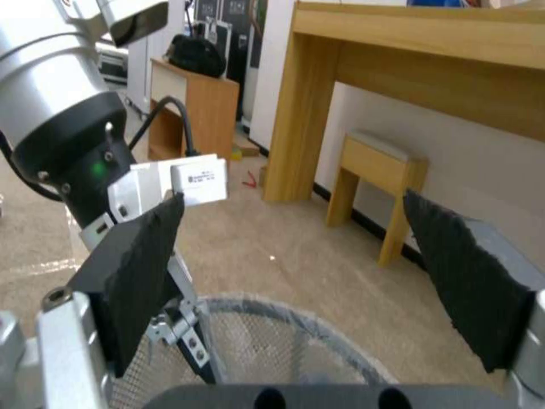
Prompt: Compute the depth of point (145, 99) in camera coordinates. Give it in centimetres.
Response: 231 centimetres

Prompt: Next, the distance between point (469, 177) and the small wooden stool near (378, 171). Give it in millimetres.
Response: 362 millimetres

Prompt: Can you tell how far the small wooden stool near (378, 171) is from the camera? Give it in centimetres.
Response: 123 centimetres

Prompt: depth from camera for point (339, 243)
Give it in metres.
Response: 1.34 metres

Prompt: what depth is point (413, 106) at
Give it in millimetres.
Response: 1327 millimetres

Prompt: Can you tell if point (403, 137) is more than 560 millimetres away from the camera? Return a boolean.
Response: True

